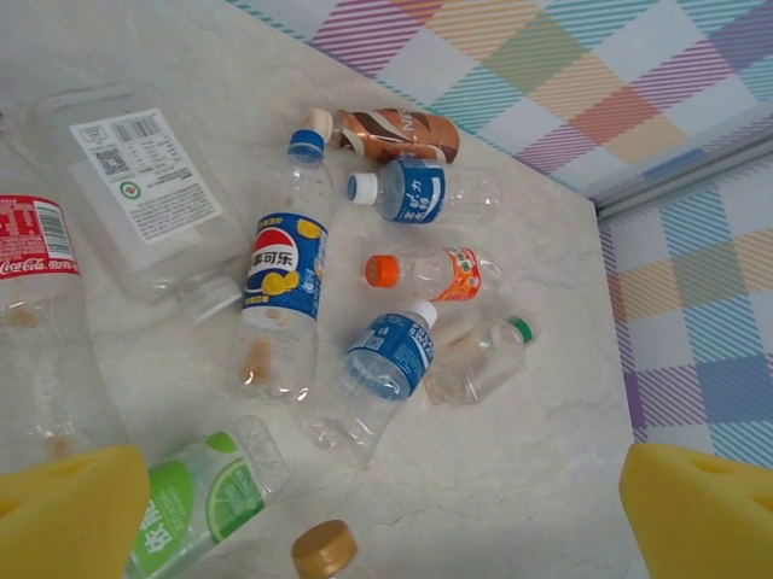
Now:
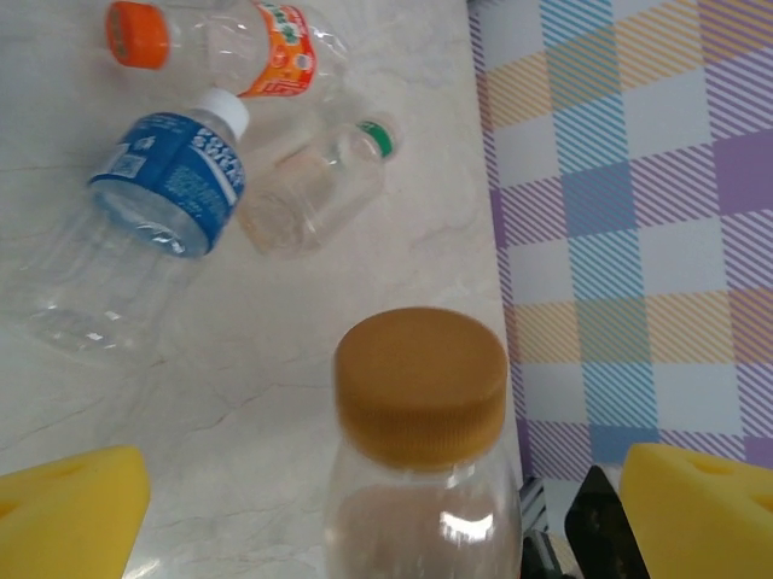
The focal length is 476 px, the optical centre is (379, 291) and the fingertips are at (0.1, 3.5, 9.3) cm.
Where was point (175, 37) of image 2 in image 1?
[402, 271]
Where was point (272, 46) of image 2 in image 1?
[455, 274]
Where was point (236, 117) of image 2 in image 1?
[429, 315]
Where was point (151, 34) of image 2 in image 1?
[390, 270]
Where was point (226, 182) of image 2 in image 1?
[424, 355]
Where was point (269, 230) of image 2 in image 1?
[442, 388]
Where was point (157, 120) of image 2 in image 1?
[390, 318]
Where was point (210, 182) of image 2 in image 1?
[417, 355]
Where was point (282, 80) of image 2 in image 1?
[458, 292]
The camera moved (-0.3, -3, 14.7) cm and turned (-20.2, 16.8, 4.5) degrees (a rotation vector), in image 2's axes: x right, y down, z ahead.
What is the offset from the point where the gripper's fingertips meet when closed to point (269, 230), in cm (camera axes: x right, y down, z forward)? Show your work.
Match in image 1: (442, 388)
Lens distortion: small
Corrected for the turn = (442, 388) rotated by (20.2, -16.8, -4.5) degrees = (301, 218)
Parallax in x = 301 − 269 = 32 px
Pixels from centre = 301 − 379 = -78 px
Depth = (focal length × move right − pixels from centre × move ahead) ÷ parallax = (476 × (-0.3) − (-78) × 14.7) ÷ 32 = (-142.8 − (-1146.6)) ÷ 32 = 1003.8 ÷ 32 = 31.4 cm
Right of the camera = (x − centre x) × depth ÷ focal length = (269 − 379) × 31.4 ÷ 476 = -7.3 cm
Down from the camera = (y − centre y) × depth ÷ focal length = (230 − 291) × 31.4 ÷ 476 = -4.0 cm
From the fingertips = (right, down, depth) − fingertips = (-7.3, -4.0, 31.4) − (0.1, 3.5, 9.3) = (-7.4, -7.5, 22.1) cm
If I closed now, would that point be between the fingertips? no
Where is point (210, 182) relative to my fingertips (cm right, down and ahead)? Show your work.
Match in image 1: (417, 355)
Lens distortion: small
Corrected for the turn = (417, 355) rotated by (20.2, -16.8, -4.5) degrees = (272, 186)
Parallax in x = 272 − 210 = 62 px
Pixels from centre = 272 − 379 = -107 px
Depth = (focal length × move right − pixels from centre × move ahead) ÷ parallax = (476 × (-0.3) − (-107) × 14.7) ÷ 62 = (-142.8 − (-1572.9)) ÷ 62 = 1430.1 ÷ 62 = 23.1 cm
Right of the camera = (x − centre x) × depth ÷ focal length = (210 − 379) × 23.1 ÷ 476 = -8.2 cm
Down from the camera = (y − centre y) × depth ÷ focal length = (182 − 291) × 23.1 ÷ 476 = -5.3 cm
From the fingertips = (right, down, depth) − fingertips = (-8.2, -5.3, 23.1) − (0.1, 3.5, 9.3) = (-8.3, -8.8, 13.8) cm
If I closed now, would that point be between the fingertips? no
